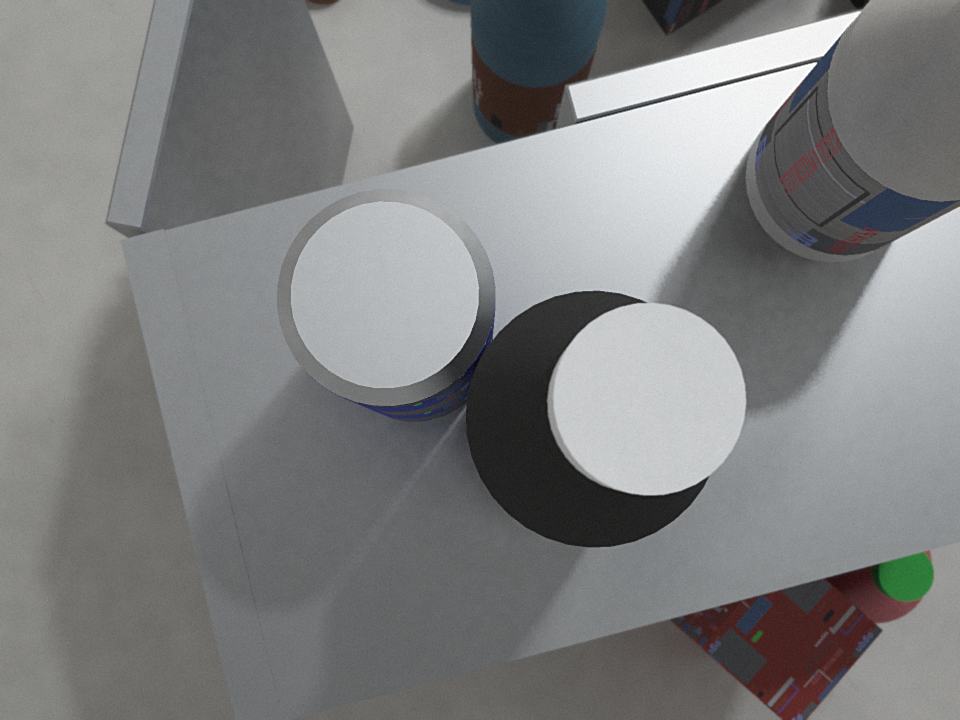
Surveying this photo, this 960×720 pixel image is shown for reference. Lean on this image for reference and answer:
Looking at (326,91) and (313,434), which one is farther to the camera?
(326,91)

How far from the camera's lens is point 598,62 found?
85.2cm

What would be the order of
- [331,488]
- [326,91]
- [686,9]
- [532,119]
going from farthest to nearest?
[686,9] → [532,119] → [326,91] → [331,488]

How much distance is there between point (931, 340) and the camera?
419 millimetres

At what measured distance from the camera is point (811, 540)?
41.4cm

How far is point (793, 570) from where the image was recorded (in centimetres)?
41.3

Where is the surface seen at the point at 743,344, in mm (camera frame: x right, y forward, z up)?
(92, 419, 5)

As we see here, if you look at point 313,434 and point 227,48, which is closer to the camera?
point 313,434

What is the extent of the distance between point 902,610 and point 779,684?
0.129 m

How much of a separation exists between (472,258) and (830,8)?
0.662 metres

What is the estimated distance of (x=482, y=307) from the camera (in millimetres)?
287

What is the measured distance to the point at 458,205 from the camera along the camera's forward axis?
1.389 feet

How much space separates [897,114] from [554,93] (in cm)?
43.4

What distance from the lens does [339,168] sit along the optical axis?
81.8 centimetres

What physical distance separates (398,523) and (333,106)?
404 mm

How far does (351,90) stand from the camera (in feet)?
2.792

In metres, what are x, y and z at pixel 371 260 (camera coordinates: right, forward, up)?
(-0.026, 0.287, 0.024)
